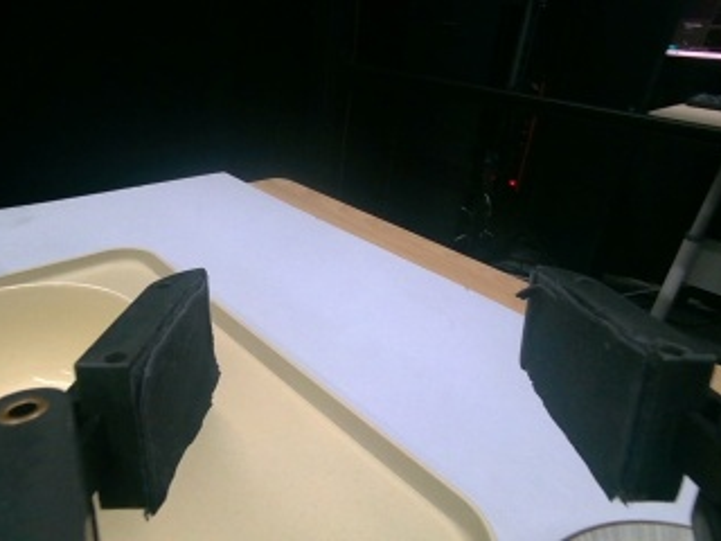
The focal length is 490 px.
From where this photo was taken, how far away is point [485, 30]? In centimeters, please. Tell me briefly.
Point [485, 30] is at a depth of 137.4 centimeters.
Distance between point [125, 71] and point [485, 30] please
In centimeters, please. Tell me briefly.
Measured in 3D, the distance from point [125, 71] to point [485, 30] is 95.3 centimeters.
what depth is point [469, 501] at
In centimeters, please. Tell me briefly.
In camera coordinates, point [469, 501] has a depth of 23.1 centimeters.
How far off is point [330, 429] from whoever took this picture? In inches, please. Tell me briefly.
From where the picture was taken, point [330, 429] is about 10.9 inches away.
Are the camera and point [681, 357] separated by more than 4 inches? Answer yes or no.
No.
